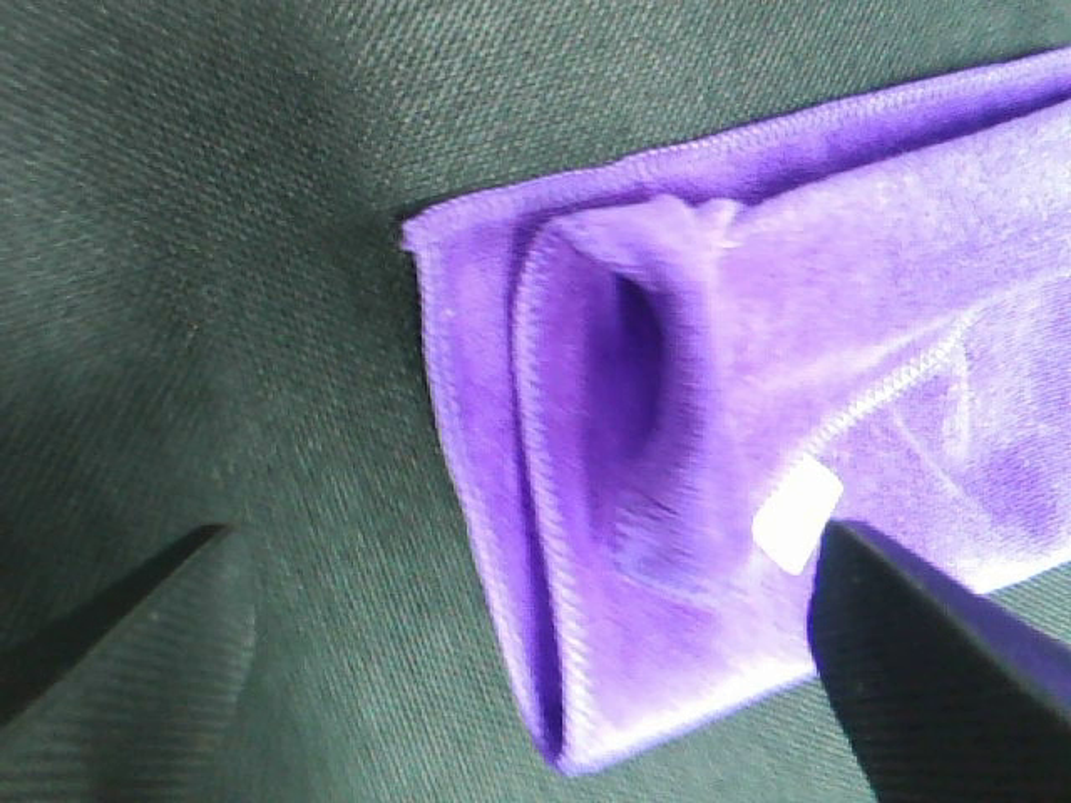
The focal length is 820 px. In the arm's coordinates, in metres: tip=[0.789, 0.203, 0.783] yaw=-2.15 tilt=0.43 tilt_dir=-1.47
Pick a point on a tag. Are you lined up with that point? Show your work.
Tag: at (794, 542)
Spot straight below the gripper: (446, 497)
Error right in the image ~ 0.080 m
Error up in the image ~ -0.015 m
Image right, in the arm's axes = (cos(yaw), sin(yaw)) = (cos(-2.15), sin(-2.15)) = (-0.547, -0.837)
Image up, in the arm's axes = (-sin(yaw), cos(yaw)) = (0.837, -0.547)
Move = error right * image right + error up * image up = 0.080 * (-0.547, -0.837) + (-0.015) * (0.837, -0.547) = (-0.056, -0.059) m
New position = tip + move = (0.789, 0.203) + (-0.056, -0.059) = (0.733, 0.144) m
Distance to move = sqrt((-0.056)**2 + (-0.059)**2) = 0.081 m
Lined up (within 0.02 m)? 0.081 >= 0.02, so no
